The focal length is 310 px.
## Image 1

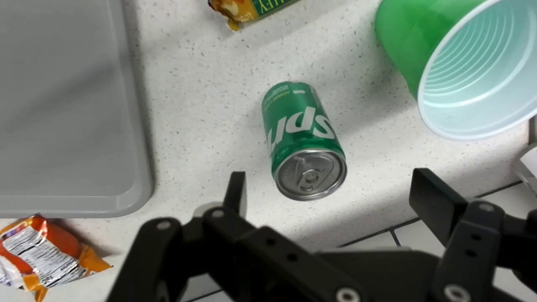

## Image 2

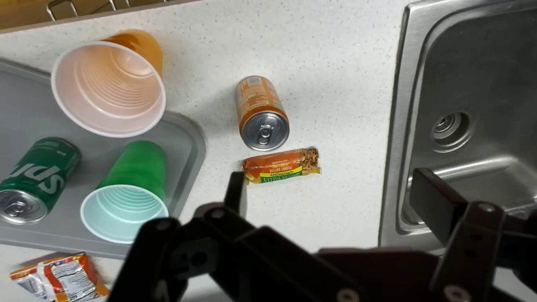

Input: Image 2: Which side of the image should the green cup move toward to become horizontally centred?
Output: right
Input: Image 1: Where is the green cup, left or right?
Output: right
